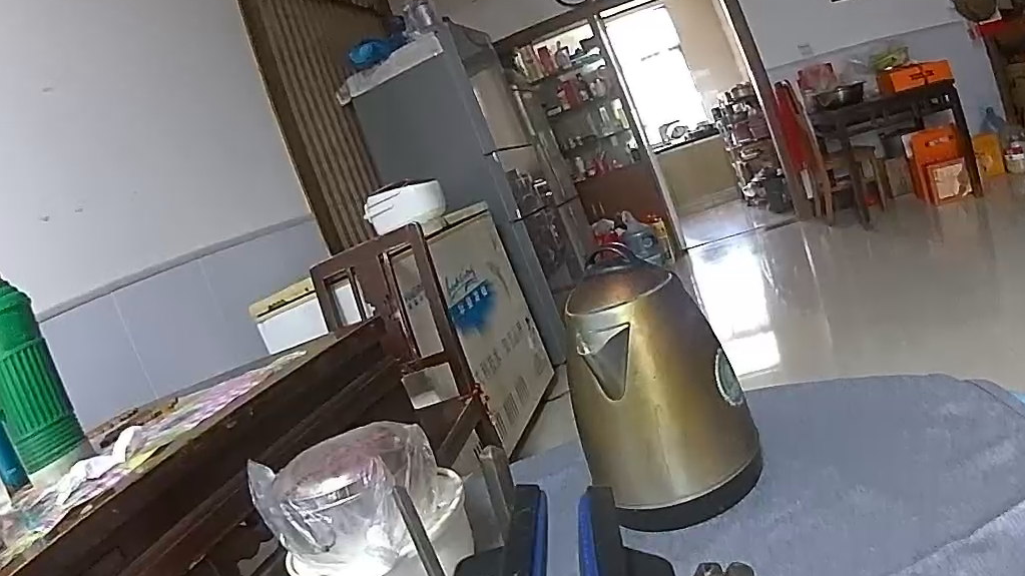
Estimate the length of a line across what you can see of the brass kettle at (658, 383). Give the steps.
Actual size ~ 13.5 cm
Edges: (574, 415), (727, 357)
Size in pixels = sqrt((727 - 574)**2 + (415 - 357)**2) = 164 px
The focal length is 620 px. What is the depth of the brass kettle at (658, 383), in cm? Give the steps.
Depth = focal length * actual size / size in pixels = 620 * 13.5 / 164 = 51.0 cm
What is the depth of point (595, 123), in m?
4.34
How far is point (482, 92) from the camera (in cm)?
286.3
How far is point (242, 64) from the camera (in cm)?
216.1
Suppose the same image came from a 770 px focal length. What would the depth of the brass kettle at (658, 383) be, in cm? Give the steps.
Depth = focal length * actual size / size in pixels = 770 * 13.5 / 164 = 63.4 cm
